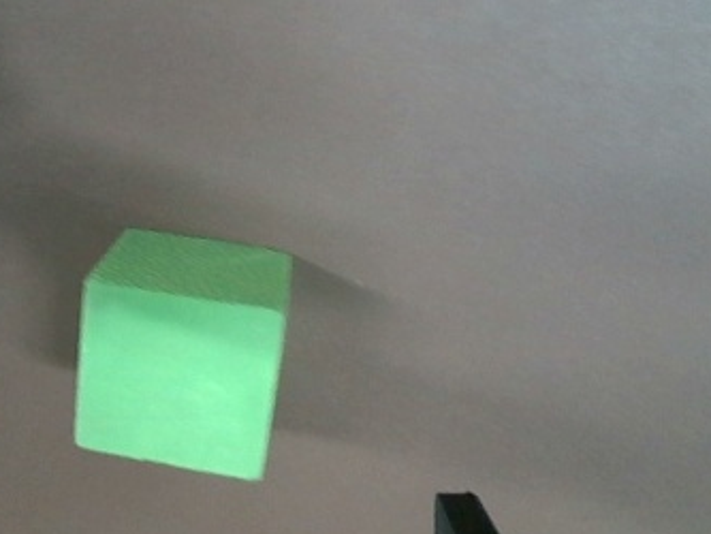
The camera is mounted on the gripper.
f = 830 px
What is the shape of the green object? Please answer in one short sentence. The green object is shaped like a cube.
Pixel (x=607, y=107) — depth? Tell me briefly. Close to 290 mm.
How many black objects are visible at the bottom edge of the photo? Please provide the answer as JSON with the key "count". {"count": 1}
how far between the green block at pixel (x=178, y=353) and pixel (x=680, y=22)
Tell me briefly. Looks like 195 mm.
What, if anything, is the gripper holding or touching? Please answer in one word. Nothing
